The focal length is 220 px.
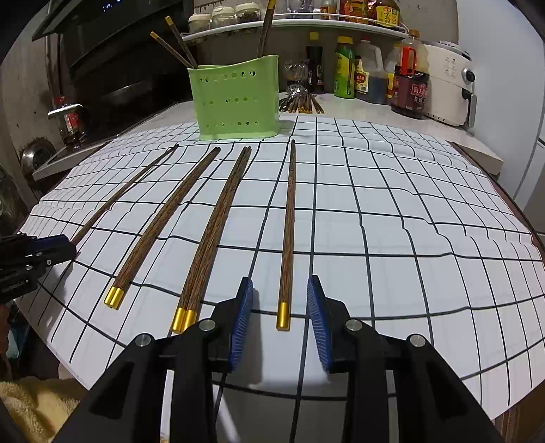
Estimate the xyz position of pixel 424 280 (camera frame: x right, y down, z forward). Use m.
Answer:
(0.107, 0.040, 0.121)

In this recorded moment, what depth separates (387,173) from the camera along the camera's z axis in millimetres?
231

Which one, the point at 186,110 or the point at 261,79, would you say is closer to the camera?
the point at 261,79

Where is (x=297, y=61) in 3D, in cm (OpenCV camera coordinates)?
(8.8, -59.8, 64.4)

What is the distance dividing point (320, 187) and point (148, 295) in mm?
181

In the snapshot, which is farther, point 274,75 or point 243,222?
point 274,75

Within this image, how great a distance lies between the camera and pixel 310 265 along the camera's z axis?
0.470 feet

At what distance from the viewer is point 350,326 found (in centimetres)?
7.2

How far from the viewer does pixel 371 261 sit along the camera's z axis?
0.140m

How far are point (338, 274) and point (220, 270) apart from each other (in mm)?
79

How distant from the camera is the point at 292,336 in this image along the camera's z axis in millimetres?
108

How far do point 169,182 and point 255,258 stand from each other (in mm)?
166

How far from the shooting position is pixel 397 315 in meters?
0.107

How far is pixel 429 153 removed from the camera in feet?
0.913

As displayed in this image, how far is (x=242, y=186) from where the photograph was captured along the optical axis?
0.724ft

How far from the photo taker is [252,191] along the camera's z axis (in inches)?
8.35

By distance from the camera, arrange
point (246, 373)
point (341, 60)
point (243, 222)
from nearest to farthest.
point (246, 373), point (243, 222), point (341, 60)

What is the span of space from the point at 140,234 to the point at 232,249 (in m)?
0.096

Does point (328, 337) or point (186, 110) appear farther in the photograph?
point (186, 110)

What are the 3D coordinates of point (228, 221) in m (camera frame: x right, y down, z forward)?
(-0.037, 0.000, 0.181)

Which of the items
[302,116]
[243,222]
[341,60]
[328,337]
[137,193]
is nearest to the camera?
[328,337]

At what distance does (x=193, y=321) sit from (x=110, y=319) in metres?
0.070

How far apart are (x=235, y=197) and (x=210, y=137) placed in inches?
7.70
